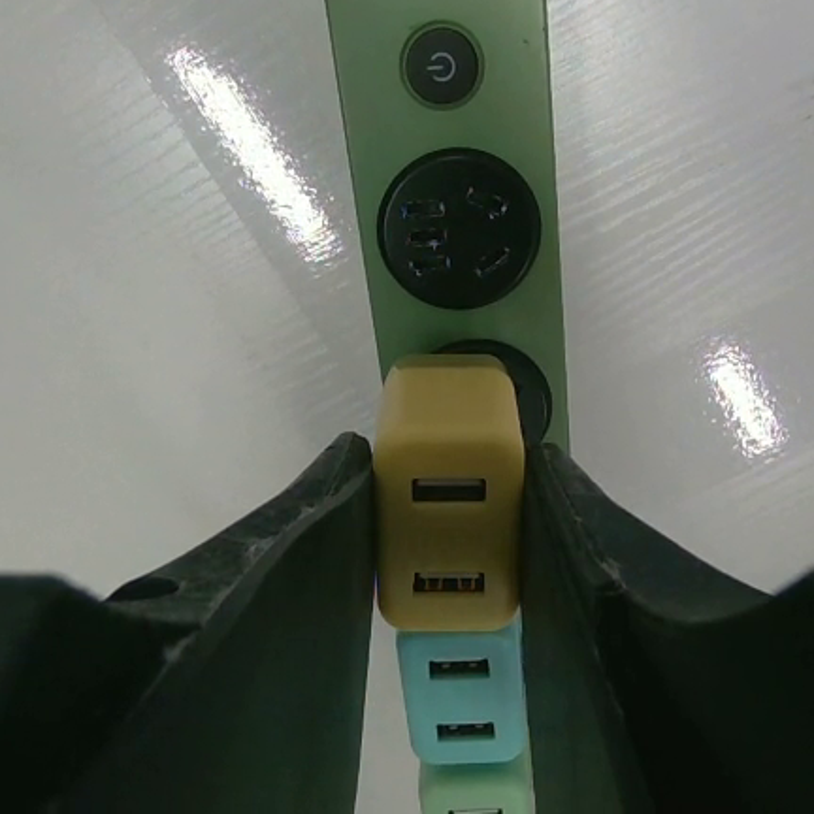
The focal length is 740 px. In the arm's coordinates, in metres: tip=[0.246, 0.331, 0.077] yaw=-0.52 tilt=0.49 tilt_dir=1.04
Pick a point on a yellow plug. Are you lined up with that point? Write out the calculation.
Yellow plug: pixel (451, 494)
Where the gripper would land: (450, 448)
Error right in the image ~ 0.001 m
Error up in the image ~ 0.005 m (as if seen from straight overhead; perspective puts the point's pixel below the landing spot)
Image right, in the arm's axes = (cos(yaw), sin(yaw)) = (cos(-0.52), sin(-0.52)) = (0.868, -0.497)
Image up, in the arm's axes = (-sin(yaw), cos(yaw)) = (0.497, 0.868)
Move = error right * image right + error up * image up = 0.001 * (0.868, -0.497) + 0.005 * (0.497, 0.868) = (0.003, 0.004) m
Goal = tip + move = (0.246, 0.331) + (0.003, 0.004) = (0.249, 0.335) m
Length of the move = sqrt(0.003**2 + 0.004**2) = 0.005 m
Lined up (within 0.02 m)? 0.005 < 0.02, so yes
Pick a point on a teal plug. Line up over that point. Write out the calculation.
Teal plug: pixel (464, 701)
Where the gripper would land: (450, 448)
Error right in the image ~ 0.003 m
Error up in the image ~ -0.054 m
Image right, in the arm's axes = (cos(yaw), sin(yaw)) = (cos(-0.52), sin(-0.52)) = (0.868, -0.497)
Image up, in the arm's axes = (-sin(yaw), cos(yaw)) = (0.497, 0.868)
Move = error right * image right + error up * image up = 0.003 * (0.868, -0.497) + (-0.054) * (0.497, 0.868) = (-0.024, -0.048) m
Goal = tip + move = (0.246, 0.331) + (-0.024, -0.048) = (0.222, 0.283) m
Length of the move = sqrt((-0.024)**2 + (-0.048)**2) = 0.054 m
Already lined up (within 0.02 m)? 0.054 >= 0.02, so no
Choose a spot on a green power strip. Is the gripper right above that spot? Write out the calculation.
Green power strip: pixel (439, 23)
Where the gripper would land: (450, 448)
Error right in the image ~ -0.002 m
Error up in the image ~ 0.080 m
Image right, in the arm's axes = (cos(yaw), sin(yaw)) = (cos(-0.52), sin(-0.52)) = (0.868, -0.497)
Image up, in the arm's axes = (-sin(yaw), cos(yaw)) = (0.497, 0.868)
Move = error right * image right + error up * image up = -0.002 * (0.868, -0.497) + 0.080 * (0.497, 0.868) = (0.038, 0.070) m
Goal = tip + move = (0.246, 0.331) + (0.038, 0.070) = (0.284, 0.401) m
Length of the move = sqrt(0.038**2 + 0.070**2) = 0.080 m
Lined up (within 0.02 m)? 0.080 >= 0.02, so no
